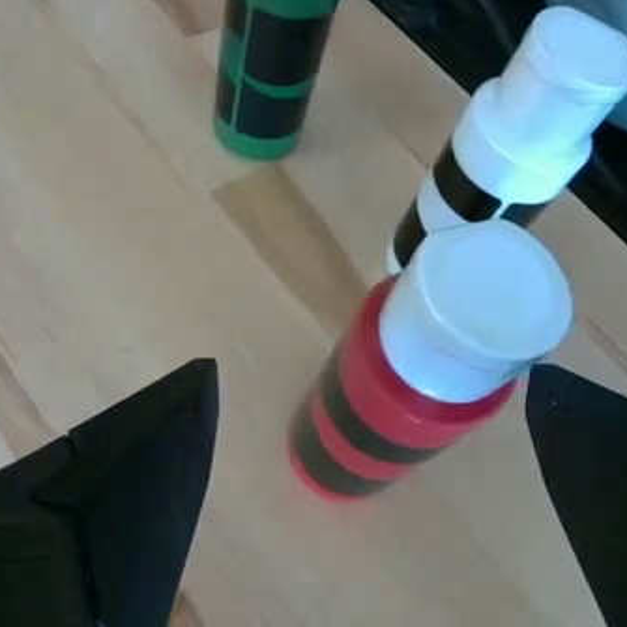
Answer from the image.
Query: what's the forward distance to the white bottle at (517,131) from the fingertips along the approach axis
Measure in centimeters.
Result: 5 centimeters
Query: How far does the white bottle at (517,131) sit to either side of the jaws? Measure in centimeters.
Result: Right: 4 centimeters
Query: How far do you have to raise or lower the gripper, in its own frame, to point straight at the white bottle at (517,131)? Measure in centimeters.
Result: Up: 4 centimeters
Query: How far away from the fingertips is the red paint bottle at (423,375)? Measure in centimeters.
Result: 1 centimeter
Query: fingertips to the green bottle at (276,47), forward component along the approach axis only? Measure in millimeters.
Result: 100 millimeters
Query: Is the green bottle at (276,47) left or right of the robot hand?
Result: Left
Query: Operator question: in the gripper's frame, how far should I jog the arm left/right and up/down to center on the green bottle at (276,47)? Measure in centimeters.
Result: Left: 2 centimeters / up: 6 centimeters
